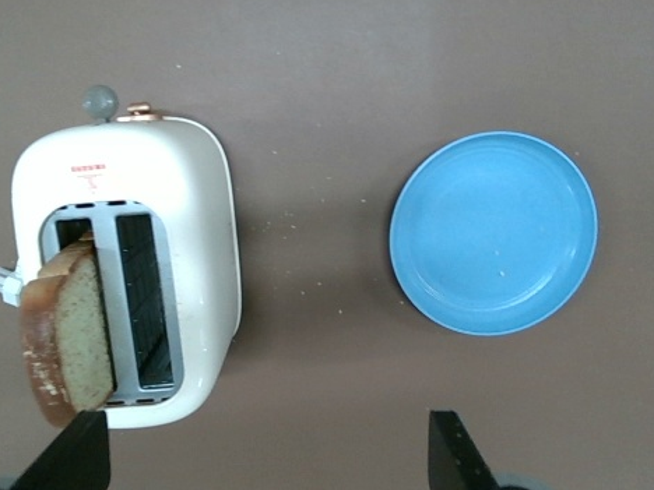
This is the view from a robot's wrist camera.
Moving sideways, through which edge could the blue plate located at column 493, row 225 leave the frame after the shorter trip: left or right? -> right
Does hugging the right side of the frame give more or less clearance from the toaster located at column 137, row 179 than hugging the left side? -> more
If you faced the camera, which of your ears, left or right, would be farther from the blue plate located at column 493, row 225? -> right
